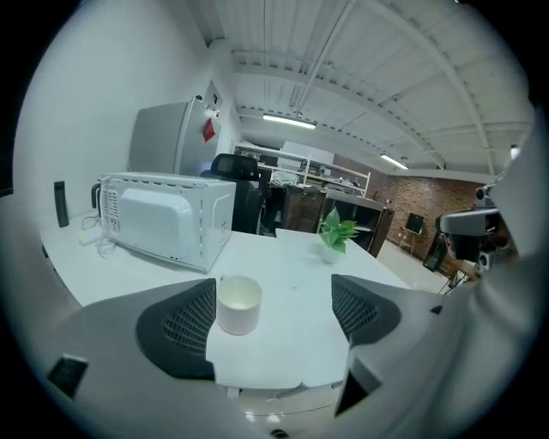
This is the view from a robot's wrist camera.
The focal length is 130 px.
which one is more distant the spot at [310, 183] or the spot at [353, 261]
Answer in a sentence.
Of the spot at [310, 183] and the spot at [353, 261], the camera is farther from the spot at [310, 183].

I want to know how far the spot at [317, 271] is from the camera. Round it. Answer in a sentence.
The spot at [317, 271] lies at roughly 48 cm from the camera.

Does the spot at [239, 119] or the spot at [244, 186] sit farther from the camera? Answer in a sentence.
Between the spot at [239, 119] and the spot at [244, 186], the object deeper in the scene is the spot at [239, 119].

